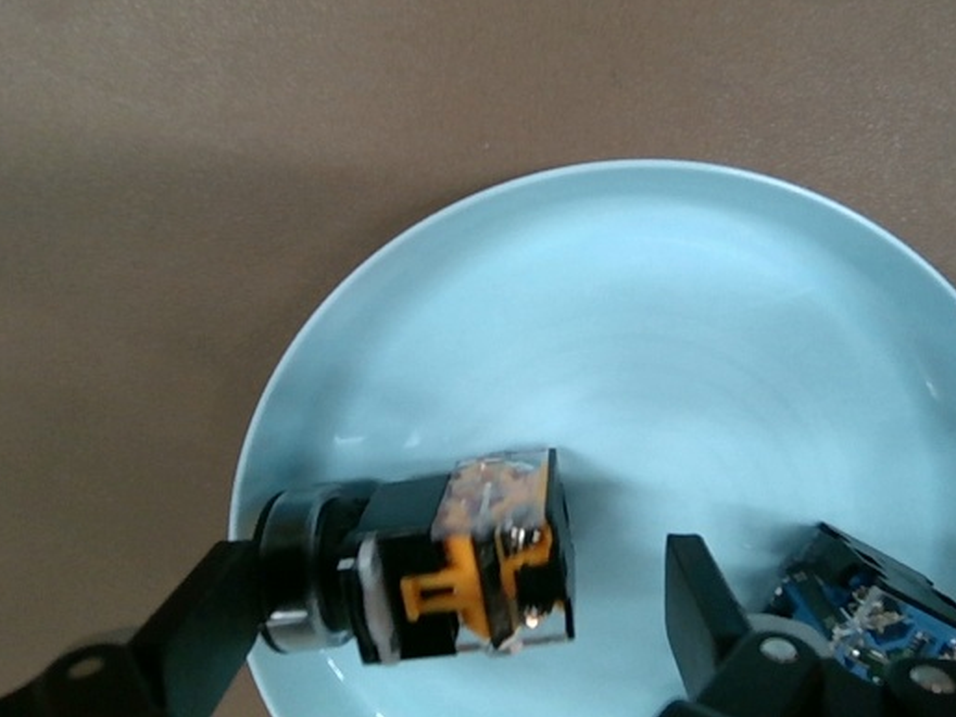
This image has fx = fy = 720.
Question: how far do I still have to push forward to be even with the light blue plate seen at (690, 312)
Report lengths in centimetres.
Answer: In the pointing direction, the distance still to close between the jaws and the light blue plate seen at (690, 312) is 1.1 cm.

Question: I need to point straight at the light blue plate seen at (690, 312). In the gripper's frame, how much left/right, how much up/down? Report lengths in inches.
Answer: Aligning the claw with the light blue plate seen at (690, 312) in the end effector's frame takes 2.1 in right and 2.1 in up.

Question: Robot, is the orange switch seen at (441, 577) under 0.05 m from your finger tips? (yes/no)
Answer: yes

